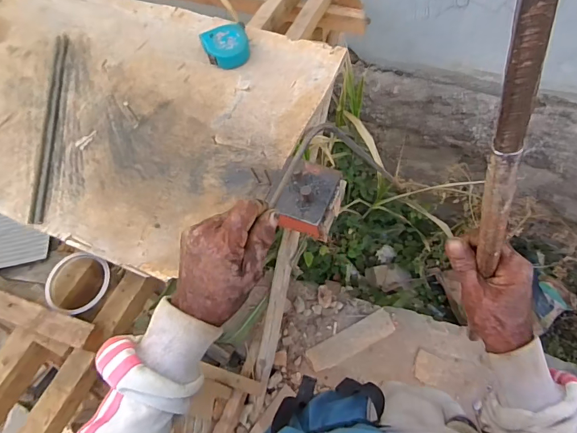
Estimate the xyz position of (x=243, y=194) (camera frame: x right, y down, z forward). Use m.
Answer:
(-0.067, -0.035, 0.610)

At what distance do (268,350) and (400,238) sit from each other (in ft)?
3.24

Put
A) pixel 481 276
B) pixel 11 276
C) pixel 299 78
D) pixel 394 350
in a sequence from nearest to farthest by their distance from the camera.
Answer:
1. pixel 481 276
2. pixel 299 78
3. pixel 394 350
4. pixel 11 276

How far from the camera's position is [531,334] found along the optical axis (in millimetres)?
376

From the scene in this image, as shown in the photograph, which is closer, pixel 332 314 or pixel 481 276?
pixel 481 276

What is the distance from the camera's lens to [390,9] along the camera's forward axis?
135.8 centimetres

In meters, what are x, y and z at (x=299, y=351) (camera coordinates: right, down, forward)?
(0.045, 0.478, 1.433)

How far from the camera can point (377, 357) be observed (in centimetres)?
141.2

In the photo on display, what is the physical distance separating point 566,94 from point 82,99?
138.7 centimetres

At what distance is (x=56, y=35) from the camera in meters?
0.83

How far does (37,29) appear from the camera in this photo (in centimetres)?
84.2

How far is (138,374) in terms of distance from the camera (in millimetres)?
348

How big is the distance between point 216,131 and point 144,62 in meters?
0.23

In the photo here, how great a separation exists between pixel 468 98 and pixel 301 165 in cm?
106.7

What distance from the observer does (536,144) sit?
4.508 feet

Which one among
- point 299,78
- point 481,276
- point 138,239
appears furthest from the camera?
point 299,78

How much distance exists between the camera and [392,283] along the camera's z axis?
2.09 metres

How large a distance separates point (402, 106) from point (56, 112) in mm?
1236

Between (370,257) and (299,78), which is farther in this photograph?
(370,257)

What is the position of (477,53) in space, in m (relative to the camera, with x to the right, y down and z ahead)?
(0.623, -0.539, 1.243)

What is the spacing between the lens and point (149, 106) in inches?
28.00

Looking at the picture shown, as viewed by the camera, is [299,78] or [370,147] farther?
[370,147]

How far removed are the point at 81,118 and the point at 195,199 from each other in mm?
280
